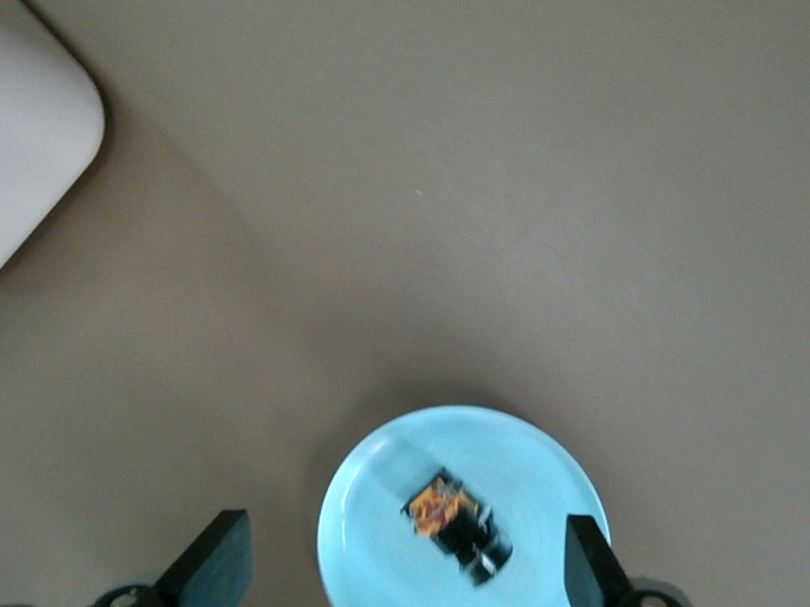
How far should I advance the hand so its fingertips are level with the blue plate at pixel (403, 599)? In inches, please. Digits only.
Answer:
6.6
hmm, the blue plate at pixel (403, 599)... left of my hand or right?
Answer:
left
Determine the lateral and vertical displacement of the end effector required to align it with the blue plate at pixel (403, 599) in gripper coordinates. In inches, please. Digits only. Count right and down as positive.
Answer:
(-0.6, 5.3)
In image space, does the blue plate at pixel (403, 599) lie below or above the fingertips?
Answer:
below
